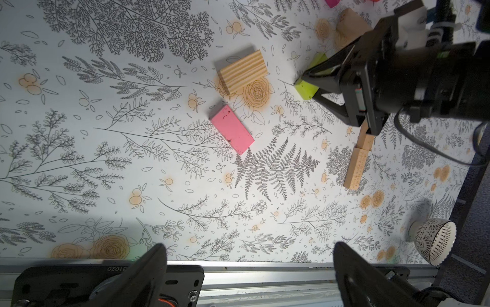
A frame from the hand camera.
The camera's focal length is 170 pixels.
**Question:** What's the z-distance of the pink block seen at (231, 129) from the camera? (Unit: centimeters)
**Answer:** About 22.4 cm.

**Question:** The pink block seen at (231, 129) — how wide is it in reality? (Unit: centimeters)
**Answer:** About 2.8 cm.

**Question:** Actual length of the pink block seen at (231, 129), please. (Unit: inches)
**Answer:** About 2.3 in.

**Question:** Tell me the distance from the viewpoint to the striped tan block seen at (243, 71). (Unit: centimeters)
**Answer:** About 21.5 cm.

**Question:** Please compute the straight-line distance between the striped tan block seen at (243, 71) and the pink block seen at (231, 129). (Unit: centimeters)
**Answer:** About 6.9 cm.

